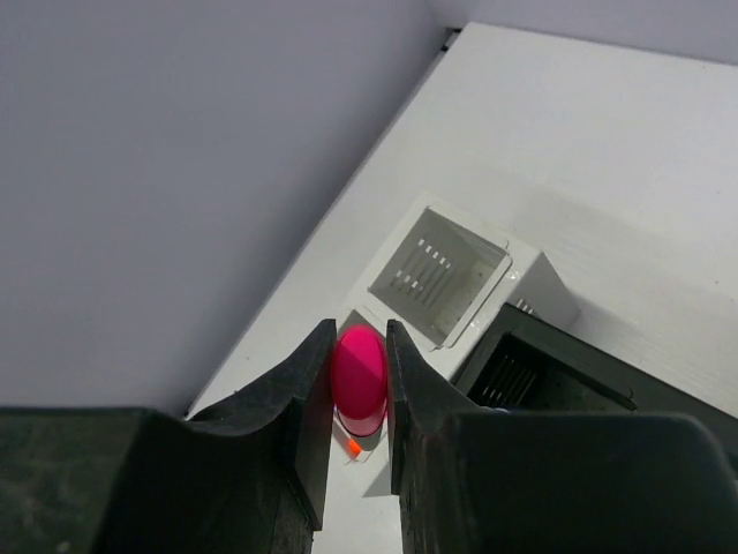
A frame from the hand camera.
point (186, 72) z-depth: 45.3cm
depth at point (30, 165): 41.2cm
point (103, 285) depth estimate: 50.1cm
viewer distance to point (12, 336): 46.9cm
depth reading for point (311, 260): 56.5cm
